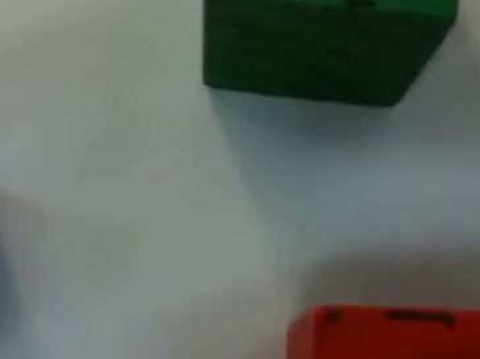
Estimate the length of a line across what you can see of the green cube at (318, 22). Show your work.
Actual size: about 4.9 cm
Endpoints: (203, 22), (453, 22)
Apparent size = 453 - 203 = 250 px
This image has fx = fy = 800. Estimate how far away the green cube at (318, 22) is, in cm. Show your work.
Distance from the camera = focal length * actual size / apparent size = 800 * 4.9 / 250 = 15.7 cm
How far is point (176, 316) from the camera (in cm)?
18.8
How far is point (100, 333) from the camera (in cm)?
18.7
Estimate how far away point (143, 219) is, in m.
0.191
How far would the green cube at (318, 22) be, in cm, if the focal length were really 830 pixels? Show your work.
Distance from the camera = focal length * actual size / apparent size = 830 * 4.9 / 250 = 16.3 cm
